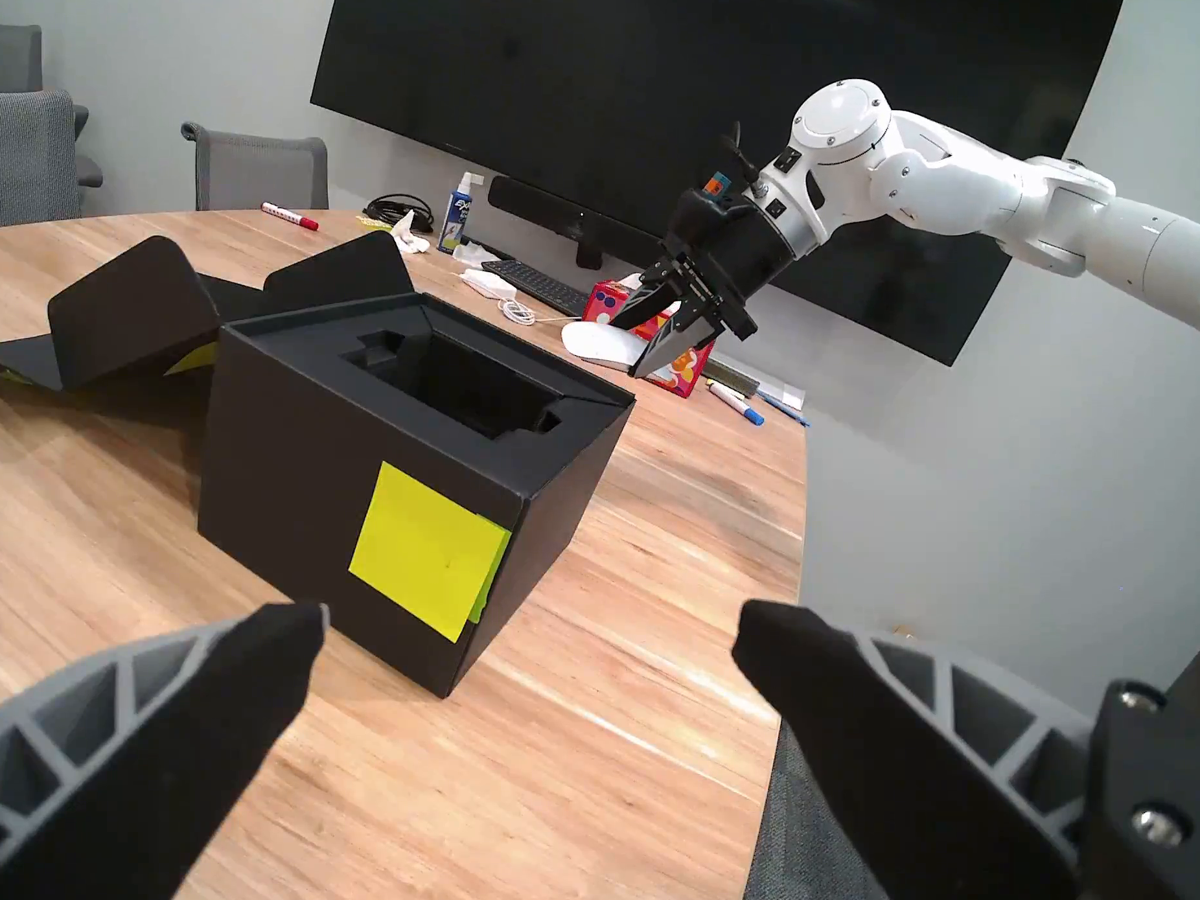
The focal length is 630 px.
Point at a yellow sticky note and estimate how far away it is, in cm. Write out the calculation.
Location: (424, 553)
Edges: (365, 520), (488, 590)
Apparent size = sqrt((488 - 365)**2 + (590 - 520)**2) = 142 px
Physical size ~ 8.2 cm
Depth = focal length * physical size / apparent size = 630 * 8.2 / 142 = 36.4 cm
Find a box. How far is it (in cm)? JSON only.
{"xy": [401, 459], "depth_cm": 33.7}
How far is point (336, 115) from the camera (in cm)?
165.8
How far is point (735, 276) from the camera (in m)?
0.517
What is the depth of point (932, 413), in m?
1.391
